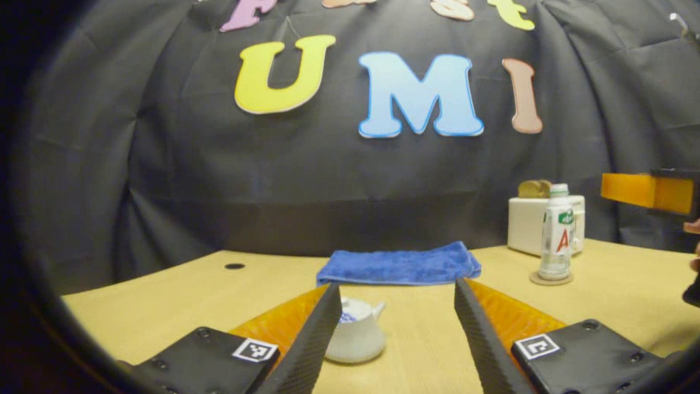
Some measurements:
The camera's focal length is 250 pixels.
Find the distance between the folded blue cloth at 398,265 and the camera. 52.6 centimeters
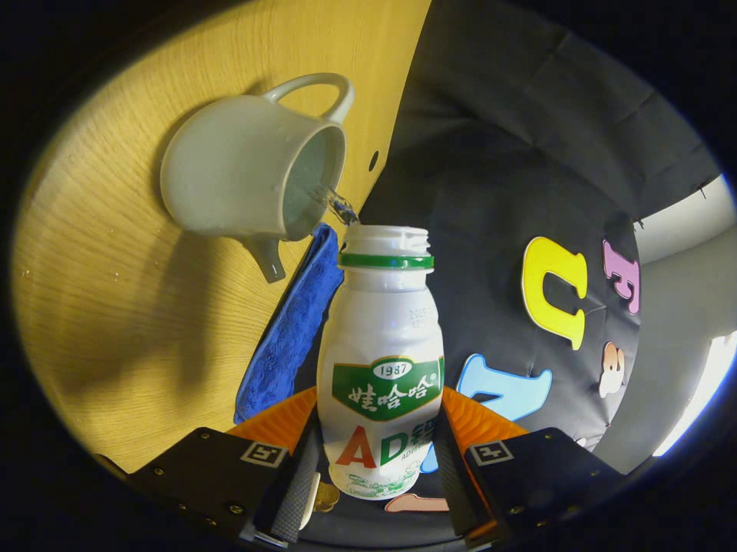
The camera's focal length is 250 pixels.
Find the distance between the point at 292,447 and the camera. 6.6 centimeters
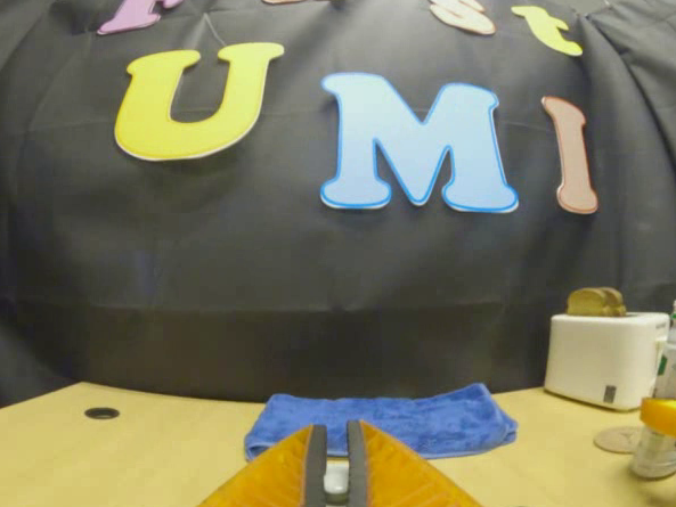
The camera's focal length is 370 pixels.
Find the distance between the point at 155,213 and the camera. 59.0 centimeters
